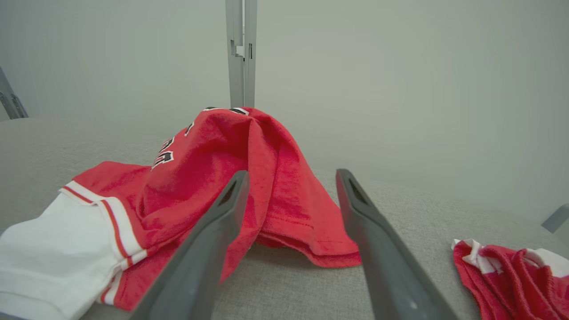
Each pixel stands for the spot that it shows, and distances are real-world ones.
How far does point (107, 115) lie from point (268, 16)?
0.690 meters

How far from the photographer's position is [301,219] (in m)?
0.179

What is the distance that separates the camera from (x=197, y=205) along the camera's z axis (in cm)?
19.4

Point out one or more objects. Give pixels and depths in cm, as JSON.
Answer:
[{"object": "metal post", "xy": [240, 49], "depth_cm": 56.4}]

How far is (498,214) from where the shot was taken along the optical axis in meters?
0.326

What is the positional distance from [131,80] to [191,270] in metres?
0.822

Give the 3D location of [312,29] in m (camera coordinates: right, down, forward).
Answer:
(0.067, -0.301, 0.503)

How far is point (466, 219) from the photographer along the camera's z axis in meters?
0.300

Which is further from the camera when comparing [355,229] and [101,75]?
[101,75]

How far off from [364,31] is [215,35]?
366 mm

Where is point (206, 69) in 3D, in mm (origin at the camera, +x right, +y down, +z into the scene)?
(-215, -250, 611)

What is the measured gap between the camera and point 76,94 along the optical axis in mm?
767

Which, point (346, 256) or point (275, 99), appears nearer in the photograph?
point (346, 256)

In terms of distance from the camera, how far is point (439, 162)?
599 mm

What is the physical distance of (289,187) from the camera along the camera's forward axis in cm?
18.5

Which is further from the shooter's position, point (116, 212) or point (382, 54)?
point (382, 54)

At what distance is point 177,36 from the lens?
22.90 inches

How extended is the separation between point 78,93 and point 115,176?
0.787 metres
